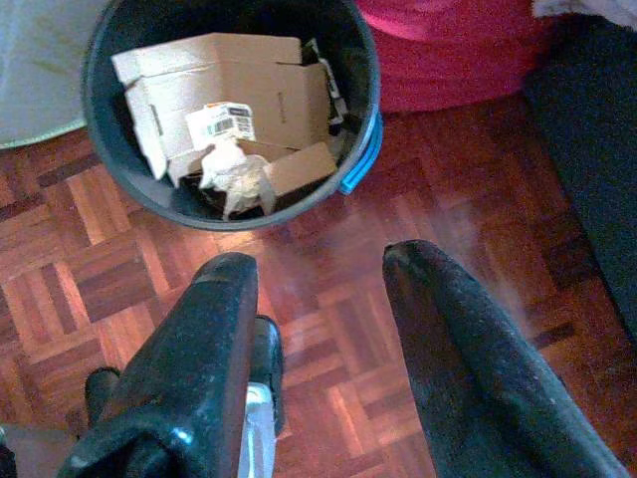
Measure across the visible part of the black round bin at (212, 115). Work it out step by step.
Actual size ≈ 27.6 cm
Edge pixels: (86, 115), (377, 115)
Size in pixels = 377 − 86 = 291 px
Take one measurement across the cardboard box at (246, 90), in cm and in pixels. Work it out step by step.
Actual size ≈ 20.4 cm
Edge pixels: (134, 123), (324, 69)
Size in pixels = √((324 − 134)² + (123 − 69)²) = 198 px
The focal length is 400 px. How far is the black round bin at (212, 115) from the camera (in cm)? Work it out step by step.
Depth = focal length × actual size ÷ size in pixels = 400 × 27.6 ÷ 291 = 37.9 cm
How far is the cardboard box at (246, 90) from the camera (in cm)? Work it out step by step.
Depth = focal length × actual size ÷ size in pixels = 400 × 20.4 ÷ 198 = 41.2 cm
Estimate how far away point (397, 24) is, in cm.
39.6
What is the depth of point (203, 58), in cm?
42.2
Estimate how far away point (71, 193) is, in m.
0.64
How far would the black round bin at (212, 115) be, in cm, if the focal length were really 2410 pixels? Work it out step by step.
Depth = focal length × actual size ÷ size in pixels = 2410 × 27.6 ÷ 291 = 228.6 cm
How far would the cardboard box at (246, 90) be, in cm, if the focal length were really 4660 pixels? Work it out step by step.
Depth = focal length × actual size ÷ size in pixels = 4660 × 20.4 ÷ 198 = 480.1 cm
